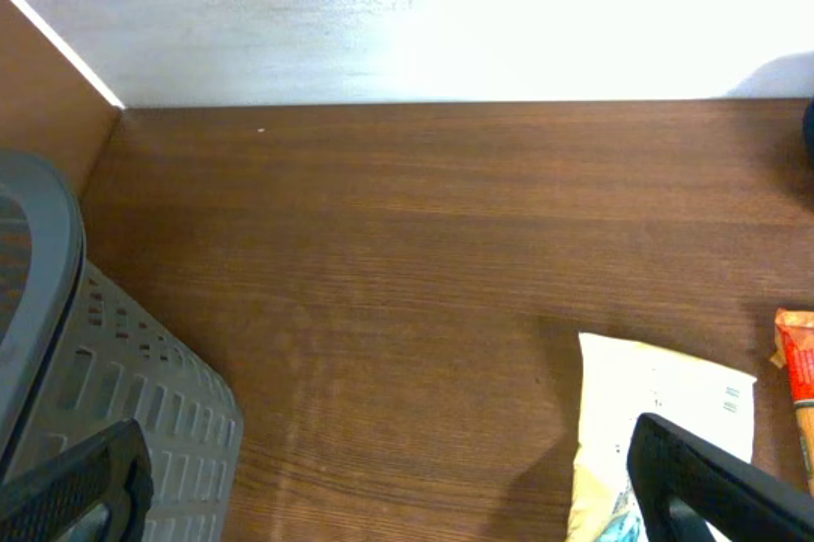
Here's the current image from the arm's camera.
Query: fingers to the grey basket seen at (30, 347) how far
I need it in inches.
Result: Distance is 5.5 inches.
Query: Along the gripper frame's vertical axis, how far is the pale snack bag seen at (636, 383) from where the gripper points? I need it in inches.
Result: It's 6.1 inches down.
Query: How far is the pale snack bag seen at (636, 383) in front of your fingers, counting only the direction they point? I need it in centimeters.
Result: 21.0 centimeters along the approach axis.
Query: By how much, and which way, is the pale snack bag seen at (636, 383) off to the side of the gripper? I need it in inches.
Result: 7.0 inches right, roughly.
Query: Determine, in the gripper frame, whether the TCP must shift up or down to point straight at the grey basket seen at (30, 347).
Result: It's down in the gripper's frame.
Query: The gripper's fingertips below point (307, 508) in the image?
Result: No.
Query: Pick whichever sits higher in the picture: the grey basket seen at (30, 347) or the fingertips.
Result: The grey basket seen at (30, 347) is higher in the picture.
